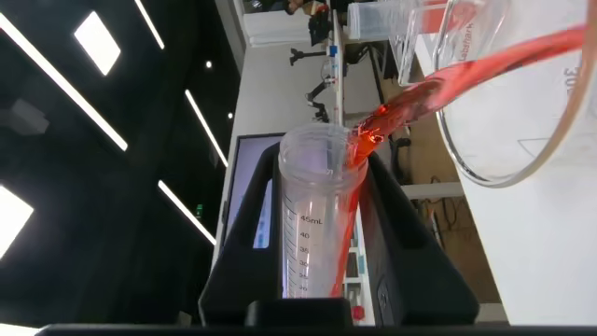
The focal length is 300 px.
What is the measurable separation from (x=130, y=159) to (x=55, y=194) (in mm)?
1057

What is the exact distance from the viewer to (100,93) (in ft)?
13.03

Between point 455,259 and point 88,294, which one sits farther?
point 88,294

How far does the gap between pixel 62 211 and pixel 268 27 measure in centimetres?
371.8

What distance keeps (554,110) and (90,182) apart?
14.707 feet

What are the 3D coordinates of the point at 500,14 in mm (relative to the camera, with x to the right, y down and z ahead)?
(172, -127, 248)

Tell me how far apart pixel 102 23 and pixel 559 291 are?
5147 millimetres

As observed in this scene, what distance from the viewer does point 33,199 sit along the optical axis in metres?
3.21

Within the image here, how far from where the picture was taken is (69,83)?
136.71 inches

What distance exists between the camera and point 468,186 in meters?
0.33

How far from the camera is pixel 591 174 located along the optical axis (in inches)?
6.81

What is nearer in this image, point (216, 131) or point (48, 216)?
point (48, 216)

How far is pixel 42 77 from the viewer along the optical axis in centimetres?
336.1

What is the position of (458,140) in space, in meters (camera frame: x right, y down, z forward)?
(0.189, -0.030, 0.343)

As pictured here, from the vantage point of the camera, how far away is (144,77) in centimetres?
459.3

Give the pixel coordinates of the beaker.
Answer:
(508,121)

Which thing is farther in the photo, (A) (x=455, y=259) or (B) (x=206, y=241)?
(B) (x=206, y=241)

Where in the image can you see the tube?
(312, 224)

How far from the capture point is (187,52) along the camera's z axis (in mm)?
5474
